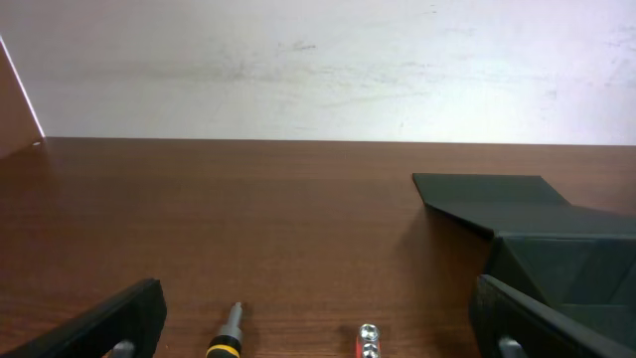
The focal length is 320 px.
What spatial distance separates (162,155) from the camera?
577 millimetres

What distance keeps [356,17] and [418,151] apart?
0.260m

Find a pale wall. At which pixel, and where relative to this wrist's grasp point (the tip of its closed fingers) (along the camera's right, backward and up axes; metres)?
[318,69], offset (0.000, -0.479, 0.231)

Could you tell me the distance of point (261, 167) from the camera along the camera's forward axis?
54.1 cm

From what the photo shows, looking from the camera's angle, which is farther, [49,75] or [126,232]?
[49,75]

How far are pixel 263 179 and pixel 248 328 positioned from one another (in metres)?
0.264

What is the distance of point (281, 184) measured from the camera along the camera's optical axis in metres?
0.497

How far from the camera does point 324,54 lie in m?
0.562

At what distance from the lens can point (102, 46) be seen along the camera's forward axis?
0.558 metres

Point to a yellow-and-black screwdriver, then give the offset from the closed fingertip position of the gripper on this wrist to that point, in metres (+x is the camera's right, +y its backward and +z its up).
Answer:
[228, 341], offset (-0.067, -0.145, -0.087)

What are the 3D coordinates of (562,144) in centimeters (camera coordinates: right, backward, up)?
(48.3, -63.3, 7.0)

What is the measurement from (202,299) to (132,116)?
1.523ft

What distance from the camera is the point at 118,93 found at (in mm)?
598

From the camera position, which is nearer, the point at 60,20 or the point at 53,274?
the point at 53,274

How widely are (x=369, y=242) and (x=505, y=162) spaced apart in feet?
1.115

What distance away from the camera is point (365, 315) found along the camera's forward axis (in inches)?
11.57

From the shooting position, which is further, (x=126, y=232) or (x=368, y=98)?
(x=368, y=98)

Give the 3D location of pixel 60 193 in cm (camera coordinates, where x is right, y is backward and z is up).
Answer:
(-37.9, -46.7, -2.0)

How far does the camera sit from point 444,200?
45.6 centimetres
